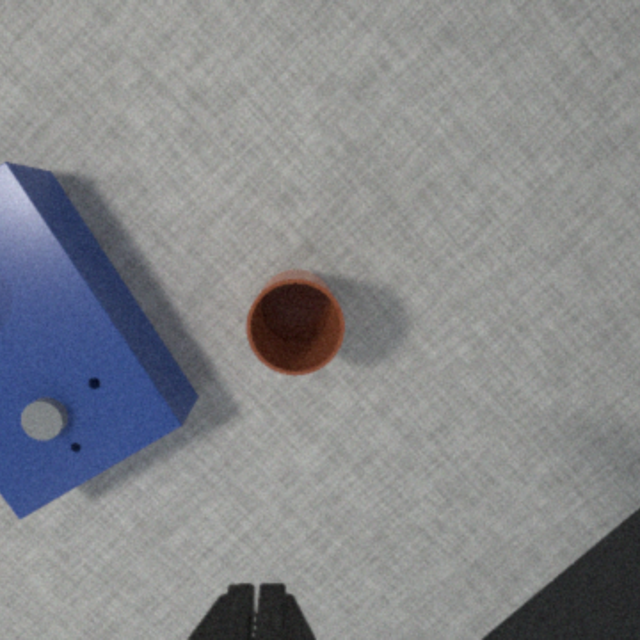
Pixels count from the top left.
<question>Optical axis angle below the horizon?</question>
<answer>80 deg</answer>
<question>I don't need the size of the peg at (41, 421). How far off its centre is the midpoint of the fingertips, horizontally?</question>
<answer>0.12 meters</answer>
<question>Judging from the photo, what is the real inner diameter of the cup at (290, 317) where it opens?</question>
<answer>0.04 meters</answer>
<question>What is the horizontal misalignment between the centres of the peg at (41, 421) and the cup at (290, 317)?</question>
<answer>0.14 meters</answer>
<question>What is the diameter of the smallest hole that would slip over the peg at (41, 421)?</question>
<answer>0.02 meters</answer>
